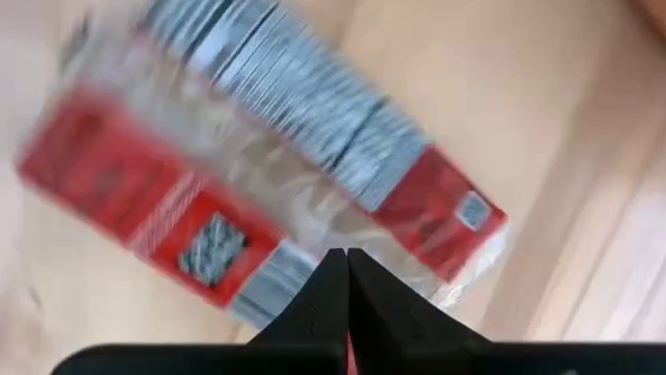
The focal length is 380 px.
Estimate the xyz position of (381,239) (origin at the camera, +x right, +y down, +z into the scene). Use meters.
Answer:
(0.022, 0.024, 0.174)

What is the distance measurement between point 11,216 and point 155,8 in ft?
0.320

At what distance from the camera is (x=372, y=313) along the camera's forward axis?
0.073m

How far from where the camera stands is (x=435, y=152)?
16.9cm

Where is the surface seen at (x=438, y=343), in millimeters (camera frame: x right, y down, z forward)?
(16, 24, 58)

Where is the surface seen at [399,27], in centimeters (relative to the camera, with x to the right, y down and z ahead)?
(2.7, -6.4, 15.6)

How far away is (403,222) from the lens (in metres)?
0.174

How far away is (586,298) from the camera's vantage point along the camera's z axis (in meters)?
0.213

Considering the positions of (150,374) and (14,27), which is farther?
(14,27)

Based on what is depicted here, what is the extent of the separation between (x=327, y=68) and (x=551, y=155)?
0.369 feet

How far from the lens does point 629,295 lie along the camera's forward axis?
0.714 ft

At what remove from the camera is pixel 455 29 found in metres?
0.158

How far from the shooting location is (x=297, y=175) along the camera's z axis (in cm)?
15.9

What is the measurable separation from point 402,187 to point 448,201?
0.93 inches

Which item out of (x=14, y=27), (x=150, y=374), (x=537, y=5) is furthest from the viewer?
(x=537, y=5)

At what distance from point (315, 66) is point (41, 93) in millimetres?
102

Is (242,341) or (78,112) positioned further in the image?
(242,341)

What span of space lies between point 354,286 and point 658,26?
18.4 centimetres

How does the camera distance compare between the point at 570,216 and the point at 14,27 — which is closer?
the point at 14,27

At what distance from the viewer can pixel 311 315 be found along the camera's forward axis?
66mm

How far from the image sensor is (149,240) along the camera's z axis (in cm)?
15.2

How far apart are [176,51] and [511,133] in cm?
14.5

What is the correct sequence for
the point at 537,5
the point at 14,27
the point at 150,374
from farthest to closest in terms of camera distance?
the point at 537,5 > the point at 14,27 > the point at 150,374
